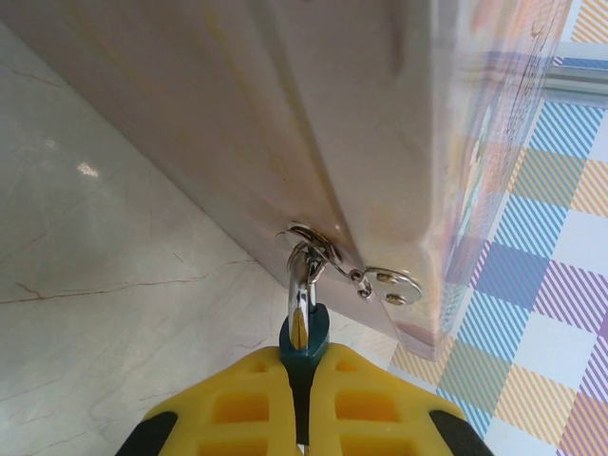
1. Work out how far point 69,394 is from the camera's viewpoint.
The depth is 11.2 cm.
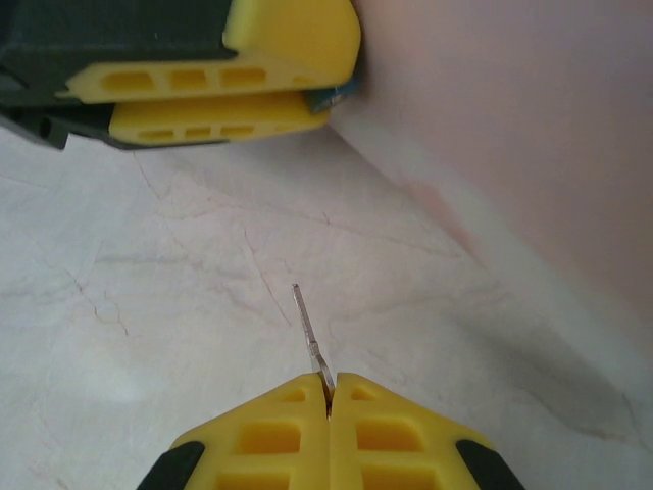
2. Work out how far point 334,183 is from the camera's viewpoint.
The depth is 20.0 cm.
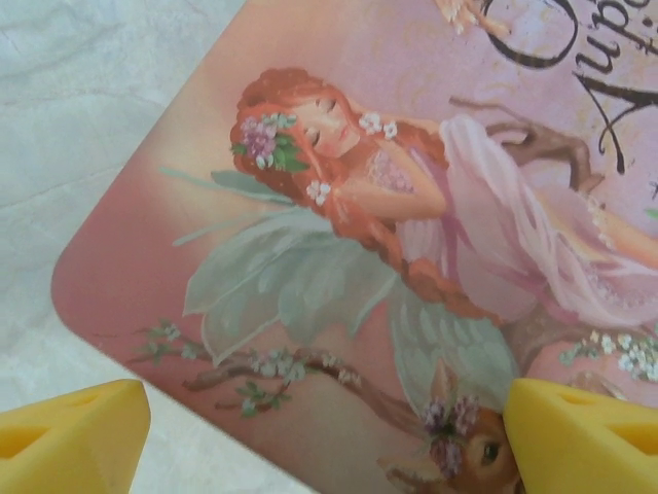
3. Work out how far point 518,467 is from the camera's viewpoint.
The depth is 9.0 cm.
